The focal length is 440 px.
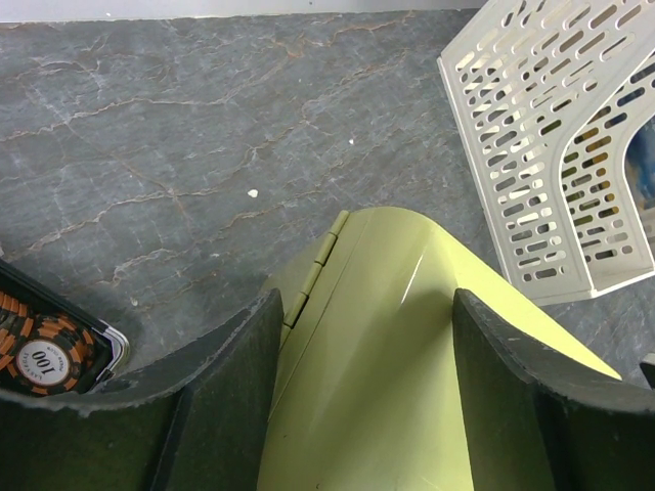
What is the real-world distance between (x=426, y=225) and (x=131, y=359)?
9.01 inches

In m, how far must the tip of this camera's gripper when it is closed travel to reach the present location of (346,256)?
0.017

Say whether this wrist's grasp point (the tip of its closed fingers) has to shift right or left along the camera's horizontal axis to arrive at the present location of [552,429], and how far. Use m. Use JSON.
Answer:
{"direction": "right", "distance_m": 0.021}

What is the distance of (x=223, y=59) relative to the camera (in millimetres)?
358

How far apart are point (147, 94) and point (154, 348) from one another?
180 mm

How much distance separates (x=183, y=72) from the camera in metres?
0.346

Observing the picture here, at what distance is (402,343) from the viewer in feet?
0.444

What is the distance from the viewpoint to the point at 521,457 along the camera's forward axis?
0.077 meters

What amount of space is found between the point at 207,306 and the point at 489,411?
0.817 feet

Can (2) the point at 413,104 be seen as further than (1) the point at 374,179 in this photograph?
Yes

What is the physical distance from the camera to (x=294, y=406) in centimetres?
13.1

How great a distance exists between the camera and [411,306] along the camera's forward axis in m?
0.138

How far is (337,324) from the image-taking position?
0.453 ft

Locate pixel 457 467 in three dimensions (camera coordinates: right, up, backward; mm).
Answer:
(42, -72, -139)

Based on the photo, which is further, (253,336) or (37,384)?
(37,384)

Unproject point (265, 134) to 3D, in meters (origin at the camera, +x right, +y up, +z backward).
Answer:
(-0.048, 0.088, -0.356)

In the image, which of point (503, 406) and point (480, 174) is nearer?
point (503, 406)

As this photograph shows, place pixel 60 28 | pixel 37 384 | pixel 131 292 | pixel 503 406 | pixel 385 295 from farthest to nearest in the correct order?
pixel 60 28
pixel 131 292
pixel 37 384
pixel 385 295
pixel 503 406

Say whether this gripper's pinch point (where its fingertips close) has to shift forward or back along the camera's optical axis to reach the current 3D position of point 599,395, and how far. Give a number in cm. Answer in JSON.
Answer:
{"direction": "back", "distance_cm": 8.7}

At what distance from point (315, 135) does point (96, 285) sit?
19.4 cm

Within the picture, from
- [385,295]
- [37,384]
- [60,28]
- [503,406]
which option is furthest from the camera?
[60,28]

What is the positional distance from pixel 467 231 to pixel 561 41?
17.0 centimetres

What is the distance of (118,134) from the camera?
12.66 inches

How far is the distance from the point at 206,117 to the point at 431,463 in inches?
11.55

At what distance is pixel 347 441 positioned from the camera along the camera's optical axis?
0.413 ft

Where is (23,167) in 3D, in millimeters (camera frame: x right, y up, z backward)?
(-192, 50, -300)

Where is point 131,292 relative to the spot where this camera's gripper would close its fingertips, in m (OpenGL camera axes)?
(-0.141, -0.011, -0.154)
